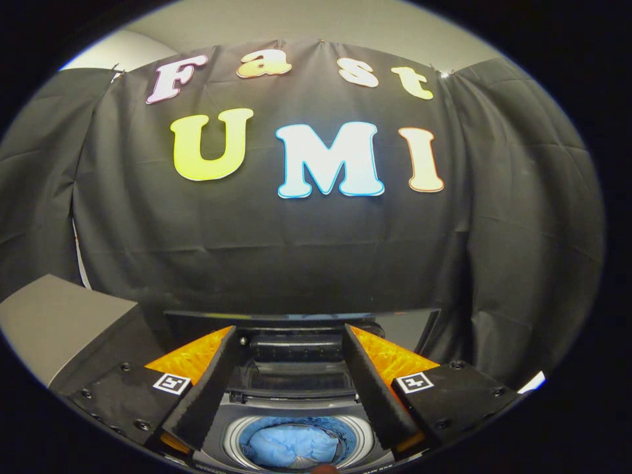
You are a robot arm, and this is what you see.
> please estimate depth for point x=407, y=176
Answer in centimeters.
Approximately 70.1 centimeters.
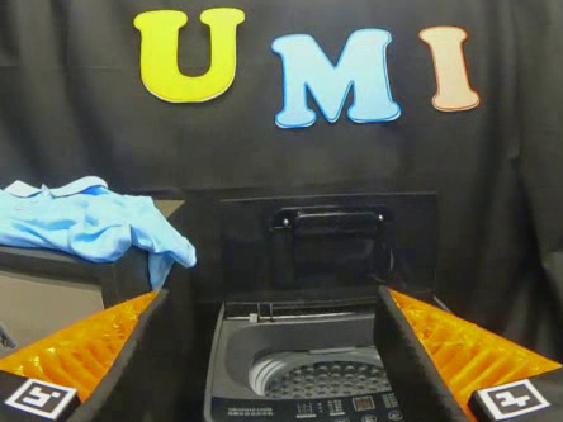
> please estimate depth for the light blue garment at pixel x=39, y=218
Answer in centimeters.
Approximately 37.8 centimeters.
